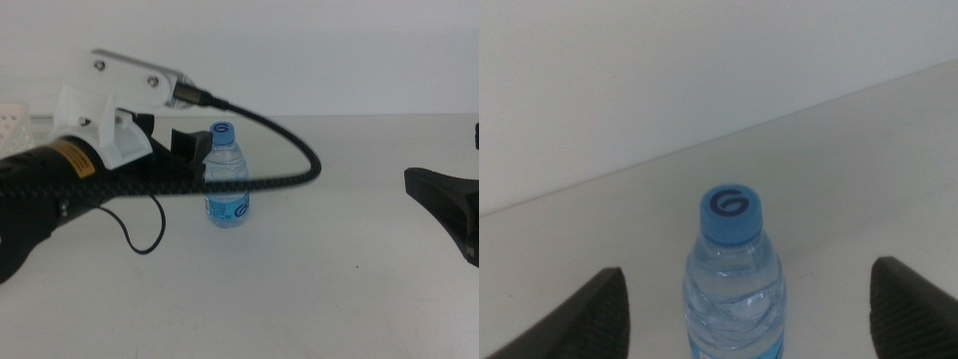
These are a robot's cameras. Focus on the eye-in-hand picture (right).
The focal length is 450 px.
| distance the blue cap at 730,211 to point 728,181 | 27 centimetres |
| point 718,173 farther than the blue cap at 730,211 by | 28 centimetres |
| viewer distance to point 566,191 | 49 centimetres |
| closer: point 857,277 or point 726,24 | point 857,277 |
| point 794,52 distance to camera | 52 centimetres |
